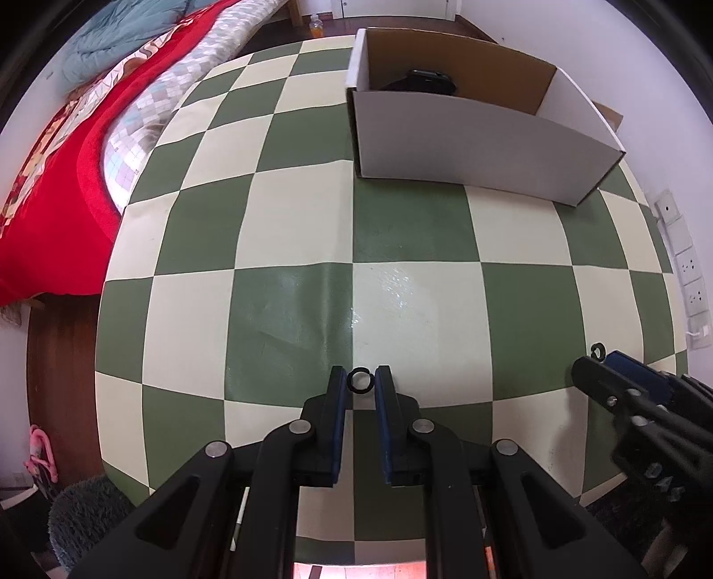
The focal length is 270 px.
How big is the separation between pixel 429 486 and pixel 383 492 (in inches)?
3.37

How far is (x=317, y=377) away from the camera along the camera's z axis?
0.140 m

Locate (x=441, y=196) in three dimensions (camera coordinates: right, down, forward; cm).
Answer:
(5.5, -7.0, 16.5)

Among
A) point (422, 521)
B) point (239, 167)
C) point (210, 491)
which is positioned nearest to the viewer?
point (210, 491)

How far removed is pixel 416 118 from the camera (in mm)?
118

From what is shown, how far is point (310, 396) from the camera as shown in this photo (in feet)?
0.453

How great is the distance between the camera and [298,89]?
0.213 metres

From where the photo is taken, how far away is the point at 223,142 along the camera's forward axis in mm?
198

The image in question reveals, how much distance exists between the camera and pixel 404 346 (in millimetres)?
142

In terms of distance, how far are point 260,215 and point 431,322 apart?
0.129 metres

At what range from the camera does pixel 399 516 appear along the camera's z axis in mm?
115

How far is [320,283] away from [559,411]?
0.167 metres

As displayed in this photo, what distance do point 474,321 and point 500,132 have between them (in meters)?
0.109

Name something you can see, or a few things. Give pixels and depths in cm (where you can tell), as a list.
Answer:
- red blanket (57, 187)
- small black ring (359, 381)
- open white cardboard box (481, 146): 13.0 cm

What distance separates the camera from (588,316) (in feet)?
0.450

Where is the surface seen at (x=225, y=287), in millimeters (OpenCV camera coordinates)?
(-83, -9, 158)

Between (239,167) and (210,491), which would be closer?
(210,491)
